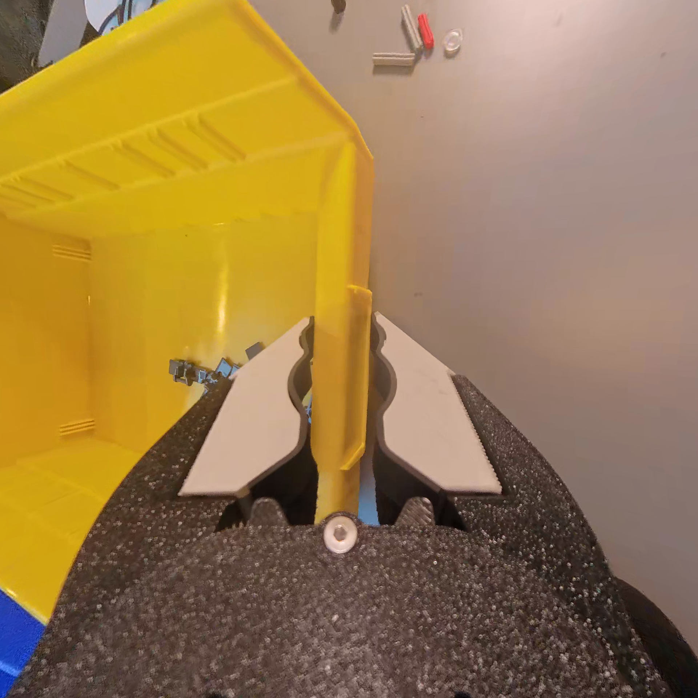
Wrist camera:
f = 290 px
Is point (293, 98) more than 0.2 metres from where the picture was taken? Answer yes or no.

no

